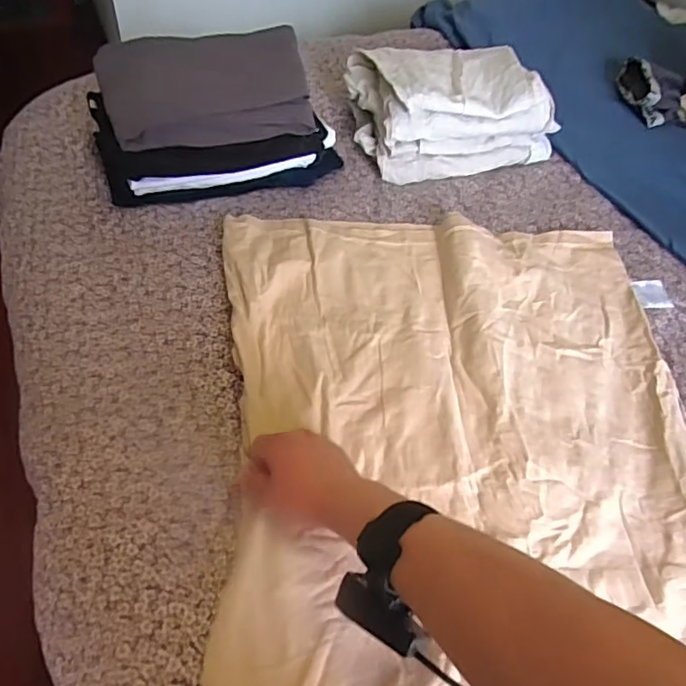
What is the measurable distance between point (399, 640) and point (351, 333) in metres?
0.33

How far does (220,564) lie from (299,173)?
1.766 ft

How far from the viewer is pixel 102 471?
0.53 m

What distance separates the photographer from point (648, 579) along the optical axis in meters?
0.50

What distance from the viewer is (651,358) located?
65.9cm

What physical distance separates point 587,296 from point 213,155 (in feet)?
1.67

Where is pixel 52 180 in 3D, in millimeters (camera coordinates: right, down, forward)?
(-388, -217, 756)

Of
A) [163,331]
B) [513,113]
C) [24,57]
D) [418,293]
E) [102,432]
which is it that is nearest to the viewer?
[102,432]

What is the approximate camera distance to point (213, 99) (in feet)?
2.32

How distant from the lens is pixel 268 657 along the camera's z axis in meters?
0.45

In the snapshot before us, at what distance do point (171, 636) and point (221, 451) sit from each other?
0.16 metres

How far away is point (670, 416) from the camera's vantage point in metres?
0.61

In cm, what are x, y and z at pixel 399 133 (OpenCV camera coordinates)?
(7.9, -29.3, 79.2)

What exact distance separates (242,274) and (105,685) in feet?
1.34

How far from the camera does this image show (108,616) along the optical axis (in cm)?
46.8

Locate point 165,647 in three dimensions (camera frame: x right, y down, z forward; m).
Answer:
(-0.142, 0.244, 0.453)

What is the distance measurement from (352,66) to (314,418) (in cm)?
58.3

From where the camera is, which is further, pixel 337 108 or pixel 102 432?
pixel 337 108

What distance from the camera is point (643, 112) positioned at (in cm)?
89.0

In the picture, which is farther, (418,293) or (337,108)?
(337,108)

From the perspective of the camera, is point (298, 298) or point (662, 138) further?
point (662, 138)

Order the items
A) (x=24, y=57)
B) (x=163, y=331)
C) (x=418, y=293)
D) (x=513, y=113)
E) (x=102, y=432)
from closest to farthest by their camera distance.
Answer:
(x=102, y=432), (x=163, y=331), (x=418, y=293), (x=513, y=113), (x=24, y=57)

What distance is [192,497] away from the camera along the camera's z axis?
0.52 m
